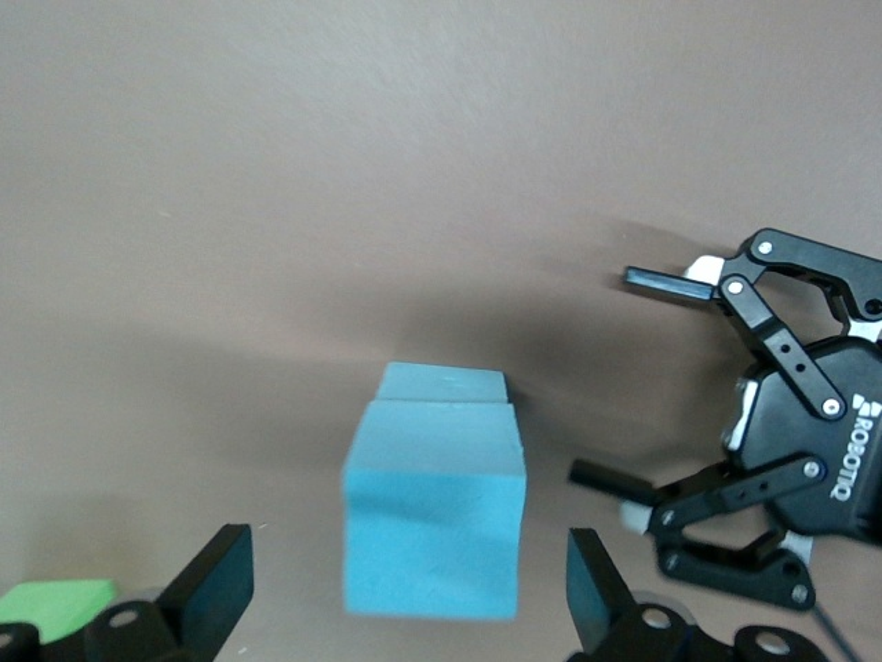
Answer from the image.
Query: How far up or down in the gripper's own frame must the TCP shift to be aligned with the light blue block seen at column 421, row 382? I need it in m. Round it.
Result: Up: 0.03 meters.
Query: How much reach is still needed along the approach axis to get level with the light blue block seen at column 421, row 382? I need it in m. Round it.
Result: 0.11 meters.
